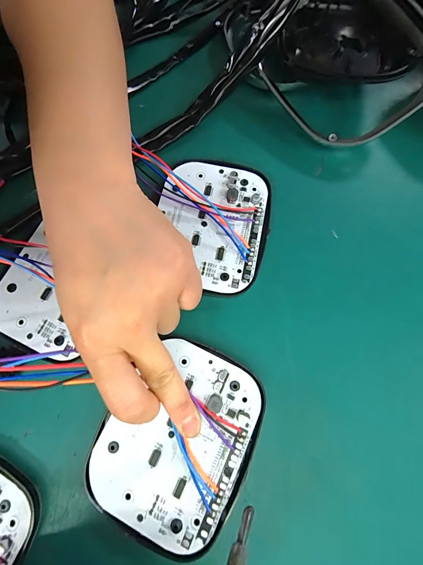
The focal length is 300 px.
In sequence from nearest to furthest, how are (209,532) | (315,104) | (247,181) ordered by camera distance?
1. (209,532)
2. (247,181)
3. (315,104)

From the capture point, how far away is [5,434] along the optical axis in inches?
7.78

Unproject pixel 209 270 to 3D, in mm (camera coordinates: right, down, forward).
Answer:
(-2, -10, 219)

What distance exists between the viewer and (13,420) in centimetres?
20.0

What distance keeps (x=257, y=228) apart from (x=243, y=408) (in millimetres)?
125

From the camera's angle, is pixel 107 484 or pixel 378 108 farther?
pixel 378 108

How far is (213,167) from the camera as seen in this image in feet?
0.789

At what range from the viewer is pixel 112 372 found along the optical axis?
151mm

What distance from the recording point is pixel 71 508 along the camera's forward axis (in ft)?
0.620

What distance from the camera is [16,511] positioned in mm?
182

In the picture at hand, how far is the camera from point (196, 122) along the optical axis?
0.828 ft

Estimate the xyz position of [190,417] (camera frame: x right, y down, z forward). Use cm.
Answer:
(-1.3, 7.9, 18.7)

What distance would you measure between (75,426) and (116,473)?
39 mm

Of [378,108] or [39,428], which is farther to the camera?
[378,108]

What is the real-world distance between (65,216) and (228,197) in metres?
0.123

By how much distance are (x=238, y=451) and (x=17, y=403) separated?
5.78 inches

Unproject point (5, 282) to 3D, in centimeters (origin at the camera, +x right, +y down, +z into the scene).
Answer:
(-15.1, -0.2, 21.3)

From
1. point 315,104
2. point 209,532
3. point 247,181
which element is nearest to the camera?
point 209,532

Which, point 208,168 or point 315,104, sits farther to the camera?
point 315,104

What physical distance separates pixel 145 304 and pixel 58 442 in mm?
120

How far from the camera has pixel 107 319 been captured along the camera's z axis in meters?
0.146

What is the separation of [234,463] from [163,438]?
0.147ft

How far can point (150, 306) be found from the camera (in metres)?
0.149
